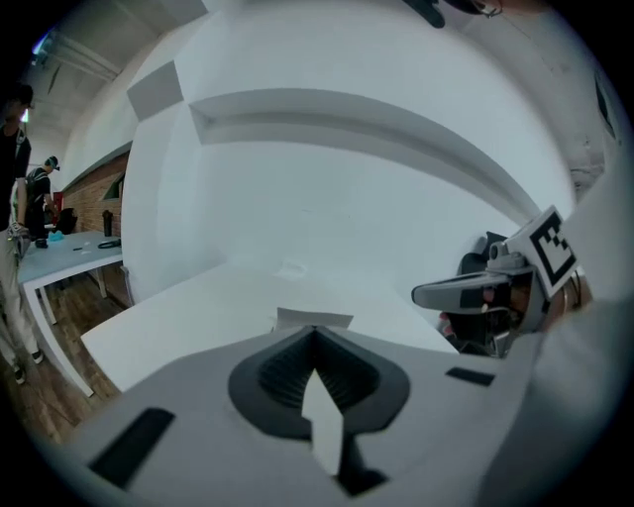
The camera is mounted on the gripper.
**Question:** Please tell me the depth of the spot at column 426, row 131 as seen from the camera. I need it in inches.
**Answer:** roughly 16.8 in

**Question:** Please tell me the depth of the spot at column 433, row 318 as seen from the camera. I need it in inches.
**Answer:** roughly 26.2 in

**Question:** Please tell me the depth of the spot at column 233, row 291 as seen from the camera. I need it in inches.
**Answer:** roughly 16.4 in

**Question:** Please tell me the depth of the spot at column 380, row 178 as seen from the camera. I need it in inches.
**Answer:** roughly 21.8 in

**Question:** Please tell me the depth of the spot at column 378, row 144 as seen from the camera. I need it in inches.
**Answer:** roughly 20.6 in

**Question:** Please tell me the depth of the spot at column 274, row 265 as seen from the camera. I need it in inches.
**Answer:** roughly 24.9 in

